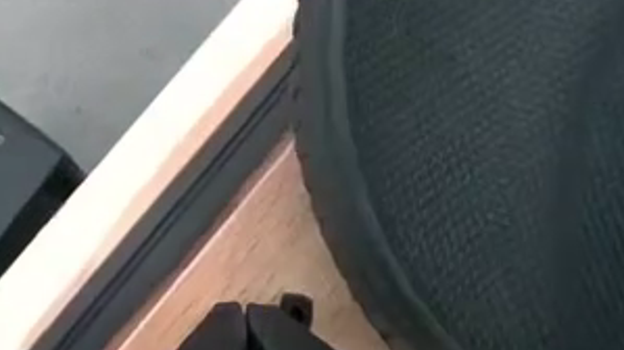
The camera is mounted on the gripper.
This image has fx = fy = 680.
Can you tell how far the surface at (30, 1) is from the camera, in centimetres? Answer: Approx. 103.7 cm
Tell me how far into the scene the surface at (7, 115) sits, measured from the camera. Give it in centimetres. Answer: Approx. 48.4 cm
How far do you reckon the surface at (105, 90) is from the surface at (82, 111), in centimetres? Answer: Approx. 4.9 cm
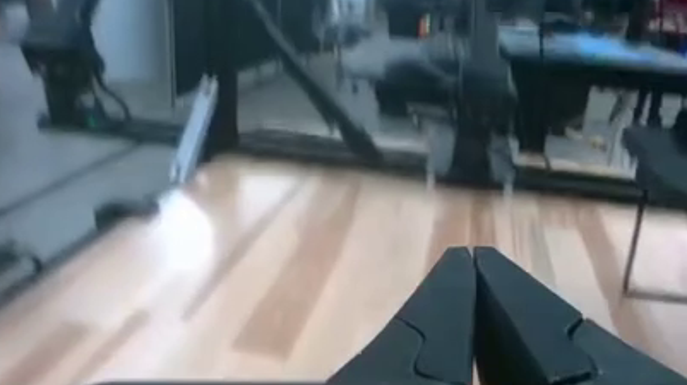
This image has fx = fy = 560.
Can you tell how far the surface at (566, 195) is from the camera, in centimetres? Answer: Approx. 75.8 cm
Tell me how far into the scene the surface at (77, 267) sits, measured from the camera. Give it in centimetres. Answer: Approx. 54.0 cm
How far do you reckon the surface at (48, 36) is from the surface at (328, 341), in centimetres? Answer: Approx. 64.4 cm
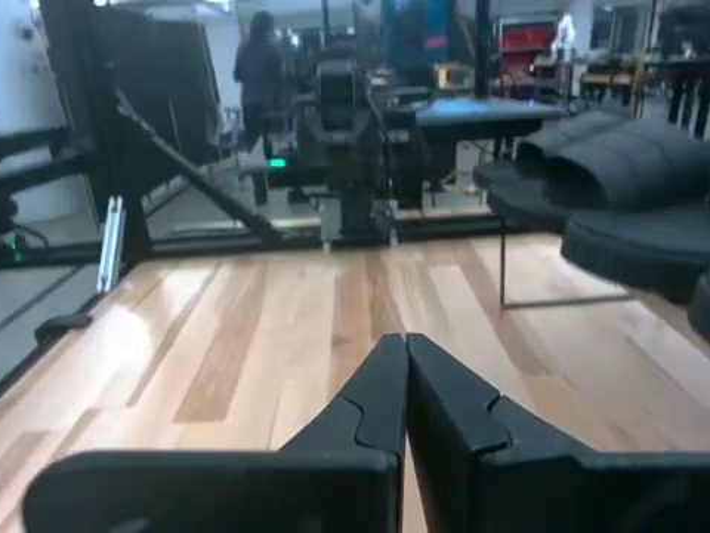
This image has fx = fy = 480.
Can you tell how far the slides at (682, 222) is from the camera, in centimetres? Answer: Approx. 27.6 cm
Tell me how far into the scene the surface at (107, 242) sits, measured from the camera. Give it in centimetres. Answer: Approx. 71.9 cm
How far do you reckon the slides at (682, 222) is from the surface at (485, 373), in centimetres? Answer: Approx. 22.4 cm
